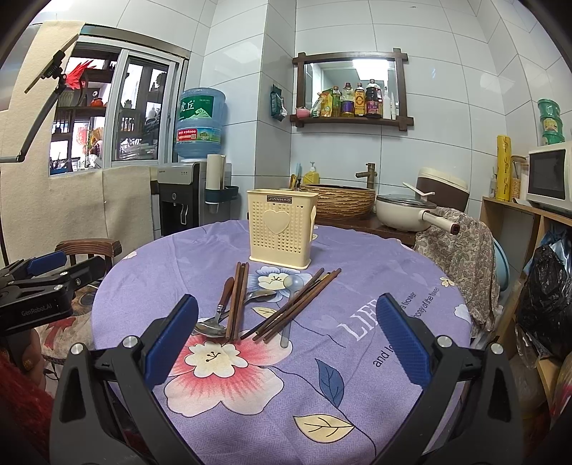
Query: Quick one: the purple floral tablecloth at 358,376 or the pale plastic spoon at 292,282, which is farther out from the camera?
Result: the pale plastic spoon
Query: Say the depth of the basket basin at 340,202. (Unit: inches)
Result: 37 inches
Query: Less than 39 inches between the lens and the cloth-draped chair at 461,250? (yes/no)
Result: yes
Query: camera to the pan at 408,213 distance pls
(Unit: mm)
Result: 758 millimeters
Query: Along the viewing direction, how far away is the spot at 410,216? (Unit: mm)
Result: 755 millimeters
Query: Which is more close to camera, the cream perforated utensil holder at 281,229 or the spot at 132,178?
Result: the cream perforated utensil holder at 281,229
